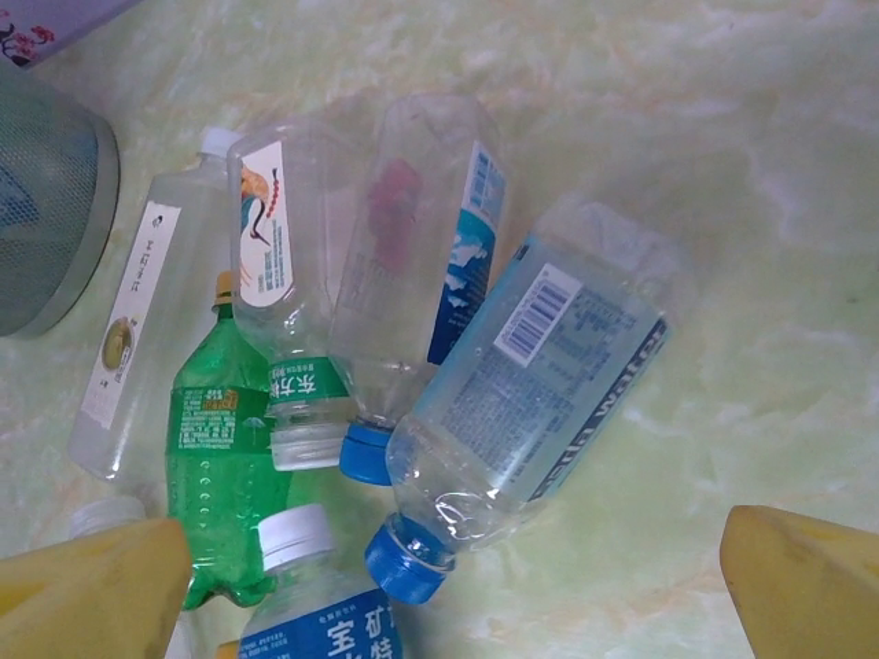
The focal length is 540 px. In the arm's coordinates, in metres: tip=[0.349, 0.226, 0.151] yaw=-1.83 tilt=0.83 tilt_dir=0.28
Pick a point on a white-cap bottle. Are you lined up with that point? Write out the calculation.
White-cap bottle: at (324, 611)
Going straight down, the gripper lands at: (624, 498)
Offset right in the image ≈ -0.104 m
Offset up in the image ≈ -0.039 m
Image right, in the arm's axes = (cos(yaw), sin(yaw)) = (cos(-1.83), sin(-1.83)) = (-0.256, -0.967)
Image up, in the arm's axes = (-sin(yaw), cos(yaw)) = (0.967, -0.256)
Move = offset right × image right + offset up × image up = -0.104 × (-0.256, -0.967) + (-0.039) × (0.967, -0.256) = (-0.011, 0.111) m
Goal = tip + move = (0.349, 0.226) + (-0.011, 0.111) = (0.338, 0.337) m
Length of the move = √((-0.011)² + 0.111²) = 0.112 m
Lined up (within 0.02 m)? 0.112 ≥ 0.02, so no
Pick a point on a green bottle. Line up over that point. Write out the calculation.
Green bottle: at (227, 486)
Going straight down, the gripper lands at: (624, 498)
Offset right in the image ≈ -0.163 m
Offset up in the image ≈ 0.007 m
Image right, in the arm's axes = (cos(yaw), sin(yaw)) = (cos(-1.83), sin(-1.83)) = (-0.256, -0.967)
Image up, in the arm's axes = (-sin(yaw), cos(yaw)) = (0.967, -0.256)
Move = offset right × image right + offset up × image up = -0.163 × (-0.256, -0.967) + 0.007 × (0.967, -0.256) = (0.048, 0.156) m
Goal = tip + move = (0.349, 0.226) + (0.048, 0.156) = (0.397, 0.382) m
Length of the move = √(0.048² + 0.156²) = 0.163 m
Lined up before moving (within 0.02 m)? 0.163 ≥ 0.02, so no
